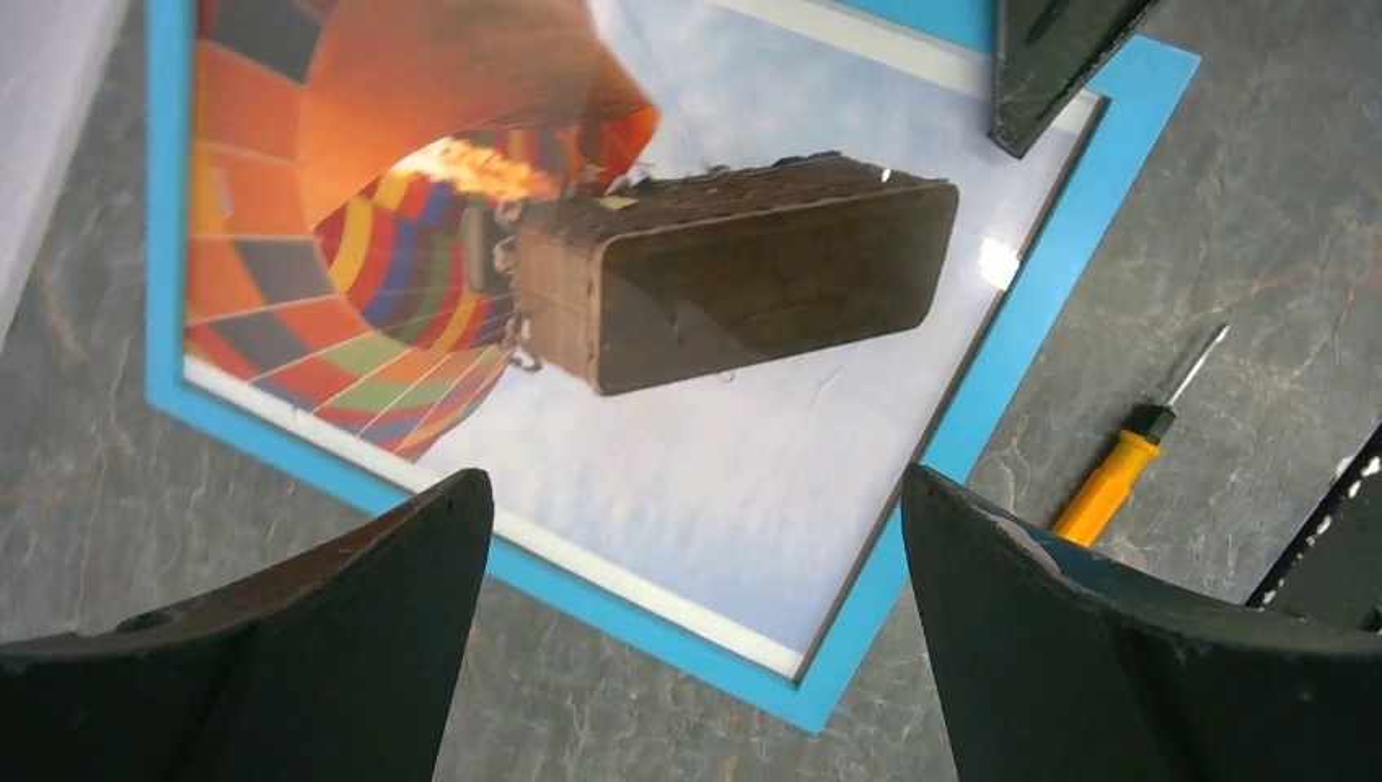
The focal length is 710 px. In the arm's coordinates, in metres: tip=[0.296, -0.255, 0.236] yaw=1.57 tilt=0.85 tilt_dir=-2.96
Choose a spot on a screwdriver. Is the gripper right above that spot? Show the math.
Screwdriver: at (1105, 489)
Where the gripper would land: (785, 406)
Offset right in the picture ~ 0.151 m
Offset up in the picture ~ -0.039 m
Picture right, in the arm's axes = (cos(yaw), sin(yaw)) = (cos(1.57), sin(1.57)) = (0.001, 1.000)
Picture up, in the arm's axes = (-sin(yaw), cos(yaw)) = (-1.000, 0.001)
Move = offset right * picture right + offset up * picture up = 0.151 * (0.001, 1.000) + (-0.039) * (-1.000, 0.001) = (0.039, 0.151) m
Goal = tip + move = (0.296, -0.255) + (0.039, 0.151) = (0.335, -0.104) m
Length of the move = sqrt(0.039**2 + 0.151**2) = 0.156 m
Lined up (within 0.02 m)? 0.156 >= 0.02, so no
